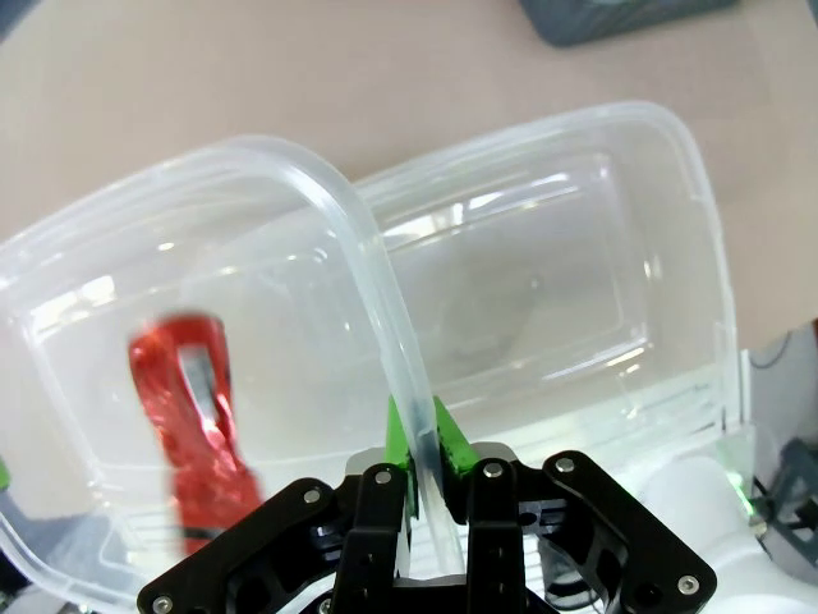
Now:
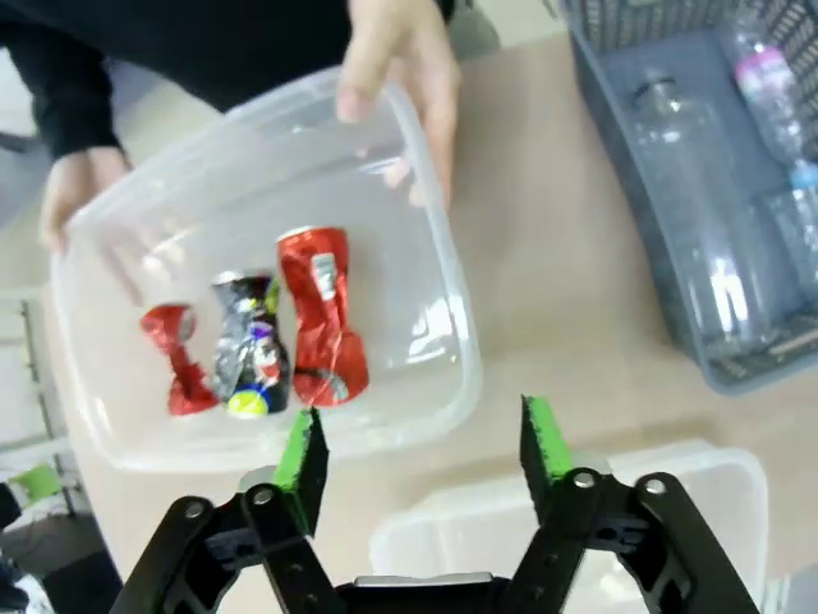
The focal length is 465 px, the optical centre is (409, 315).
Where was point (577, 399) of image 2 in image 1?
[432, 112]
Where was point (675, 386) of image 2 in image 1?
[555, 88]
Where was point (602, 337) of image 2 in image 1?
[453, 38]
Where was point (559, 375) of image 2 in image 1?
[406, 87]
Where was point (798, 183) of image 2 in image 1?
out of view
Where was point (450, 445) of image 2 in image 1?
[288, 198]
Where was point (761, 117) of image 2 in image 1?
out of view
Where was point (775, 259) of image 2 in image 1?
out of view
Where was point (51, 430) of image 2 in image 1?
out of view
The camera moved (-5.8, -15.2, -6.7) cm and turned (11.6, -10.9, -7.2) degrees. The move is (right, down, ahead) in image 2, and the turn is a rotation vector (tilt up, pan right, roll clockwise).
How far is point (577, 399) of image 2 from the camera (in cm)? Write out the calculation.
Same point in image 1: (432, 112)
Lens distortion: too large to triangulate
Depth ≈ 39.8 cm
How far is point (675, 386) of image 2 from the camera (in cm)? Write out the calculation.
Same point in image 1: (555, 88)
Lens distortion: too large to triangulate
Depth ≈ 36.9 cm
